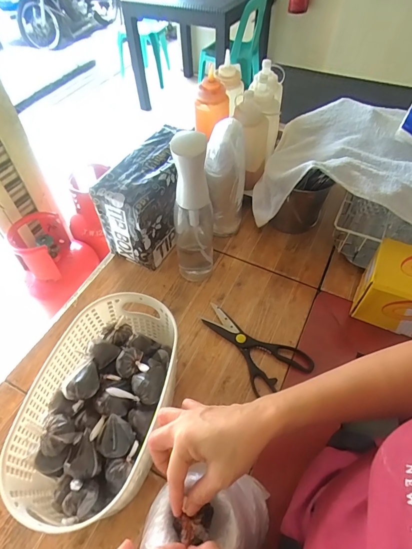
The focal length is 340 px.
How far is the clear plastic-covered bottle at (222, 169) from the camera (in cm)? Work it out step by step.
Endpoints: (225, 118), (225, 236)
Actual span: about 22.6 cm
Span in pixels = 236 - 118 = 118 px
Distance from the camera = focal length * actual span / span in pixels = 340 * 22.6 / 118 = 65.1 cm
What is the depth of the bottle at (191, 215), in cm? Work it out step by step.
Endpoints: (189, 131), (196, 281)
Actual span: about 25.0 cm
Span in pixels = sqrt((196 - 189)^2 + (281 - 131)^2) = 150 px
Distance from the camera = focal length * actual span / span in pixels = 340 * 25.0 / 150 = 56.7 cm
